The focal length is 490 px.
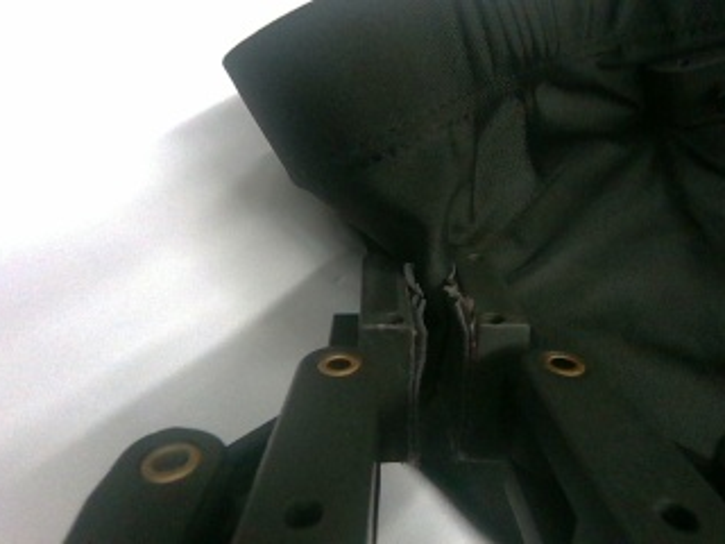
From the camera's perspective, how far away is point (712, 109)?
0.166 meters

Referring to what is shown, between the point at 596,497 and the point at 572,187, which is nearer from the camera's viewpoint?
the point at 596,497

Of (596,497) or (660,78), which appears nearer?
(596,497)

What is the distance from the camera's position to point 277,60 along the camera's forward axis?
0.301 feet

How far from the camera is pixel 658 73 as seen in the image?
15.9cm

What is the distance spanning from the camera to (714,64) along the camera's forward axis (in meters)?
0.154

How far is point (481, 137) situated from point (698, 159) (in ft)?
0.349

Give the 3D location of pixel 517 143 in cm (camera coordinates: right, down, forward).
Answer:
(4.6, -3.8, 14.3)

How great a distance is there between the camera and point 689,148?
0.576 ft

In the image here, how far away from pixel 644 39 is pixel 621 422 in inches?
5.75

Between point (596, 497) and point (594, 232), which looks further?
point (594, 232)

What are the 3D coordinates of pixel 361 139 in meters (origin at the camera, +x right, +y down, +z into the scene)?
(0.000, -0.026, 0.097)

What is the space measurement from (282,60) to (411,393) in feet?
0.211

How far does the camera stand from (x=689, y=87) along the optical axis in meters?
0.159

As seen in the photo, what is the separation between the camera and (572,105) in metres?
0.158

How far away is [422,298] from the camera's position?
91 mm

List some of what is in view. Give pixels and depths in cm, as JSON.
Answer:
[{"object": "black cloth", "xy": [576, 205], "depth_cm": 15.8}]
